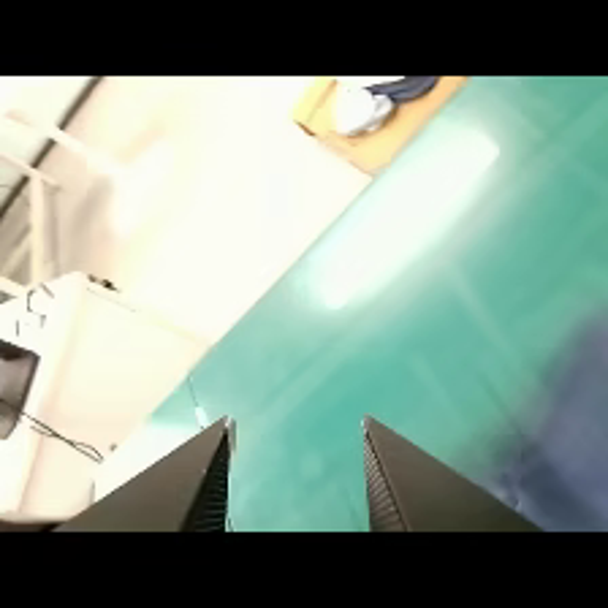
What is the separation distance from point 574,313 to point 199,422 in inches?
12.64

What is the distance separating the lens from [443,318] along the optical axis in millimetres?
401

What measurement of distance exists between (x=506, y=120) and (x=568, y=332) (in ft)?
0.549

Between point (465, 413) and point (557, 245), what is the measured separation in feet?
0.364

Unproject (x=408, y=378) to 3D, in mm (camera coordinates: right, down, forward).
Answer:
(94, 27, 404)

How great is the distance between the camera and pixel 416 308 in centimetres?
42.0

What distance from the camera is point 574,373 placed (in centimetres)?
32.8

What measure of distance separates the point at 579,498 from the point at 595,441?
0.096 ft

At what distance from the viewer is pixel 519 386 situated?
0.347m

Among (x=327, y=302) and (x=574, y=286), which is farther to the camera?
(x=327, y=302)

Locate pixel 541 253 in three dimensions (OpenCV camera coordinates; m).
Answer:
(0.163, -0.049, 0.366)

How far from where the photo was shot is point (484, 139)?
0.430 metres

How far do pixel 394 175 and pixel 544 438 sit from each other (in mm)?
242

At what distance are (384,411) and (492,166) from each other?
179 millimetres

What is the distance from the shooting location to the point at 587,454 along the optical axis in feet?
1.014

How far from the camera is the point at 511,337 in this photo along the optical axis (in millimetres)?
361

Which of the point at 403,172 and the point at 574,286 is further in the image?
the point at 403,172

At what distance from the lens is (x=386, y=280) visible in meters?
0.449

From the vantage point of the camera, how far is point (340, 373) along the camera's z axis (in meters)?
0.450

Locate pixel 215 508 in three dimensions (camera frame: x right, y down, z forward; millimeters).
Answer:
(-11, 41, 148)

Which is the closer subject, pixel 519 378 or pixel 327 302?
pixel 519 378
